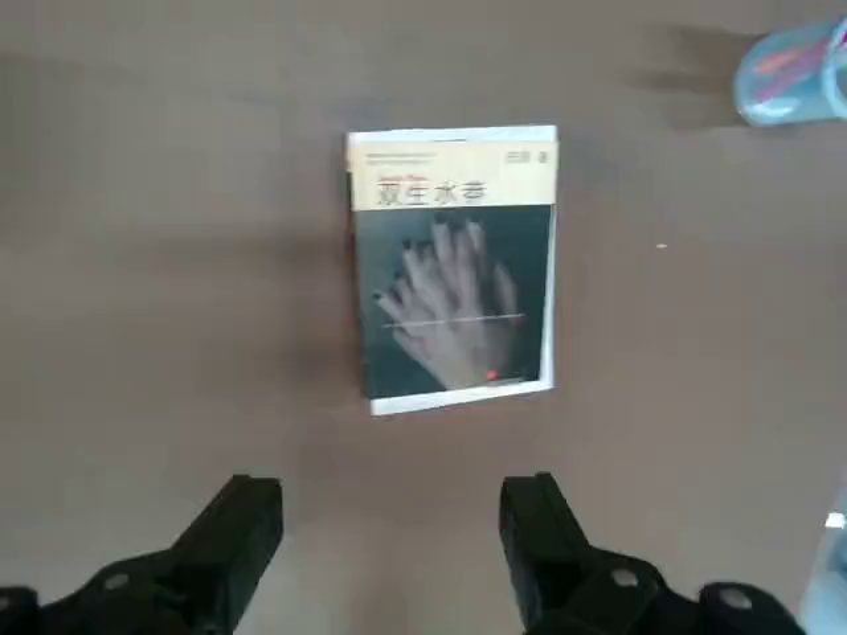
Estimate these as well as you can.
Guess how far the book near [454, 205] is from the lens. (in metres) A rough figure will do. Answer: The depth is 0.41 metres.
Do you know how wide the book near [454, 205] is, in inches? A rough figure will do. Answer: I'd put it at 7 inches.
